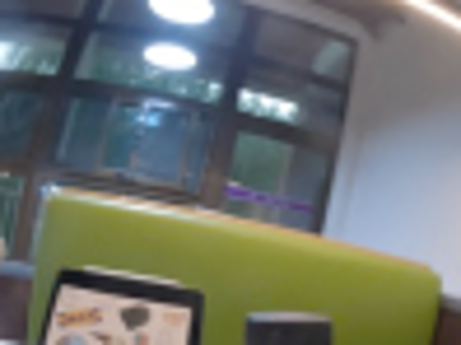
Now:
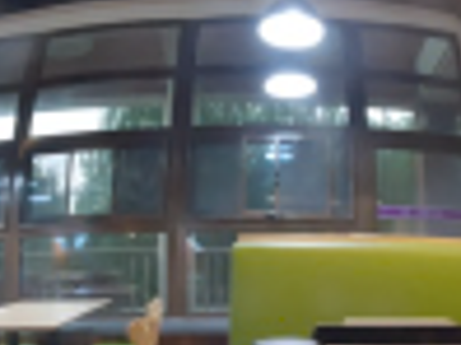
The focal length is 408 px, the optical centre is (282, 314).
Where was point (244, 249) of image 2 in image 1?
[61, 199]
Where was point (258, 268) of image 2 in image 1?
[70, 219]
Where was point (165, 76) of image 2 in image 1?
[66, 26]
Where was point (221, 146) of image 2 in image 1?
[94, 102]
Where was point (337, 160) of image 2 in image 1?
[199, 135]
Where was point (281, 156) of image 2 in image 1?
[148, 121]
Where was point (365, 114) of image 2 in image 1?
[238, 96]
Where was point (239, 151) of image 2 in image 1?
[110, 110]
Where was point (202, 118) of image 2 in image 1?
[85, 71]
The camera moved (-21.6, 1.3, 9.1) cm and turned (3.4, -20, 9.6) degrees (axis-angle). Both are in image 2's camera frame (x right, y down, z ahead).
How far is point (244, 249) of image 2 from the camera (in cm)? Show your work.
In image 1: (61, 199)
Lens distortion: too large to triangulate
Depth by eye ≈ 122.6 cm
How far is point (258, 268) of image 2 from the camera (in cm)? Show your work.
In image 1: (70, 219)
Lens distortion: too large to triangulate
Depth by eye ≈ 122.2 cm
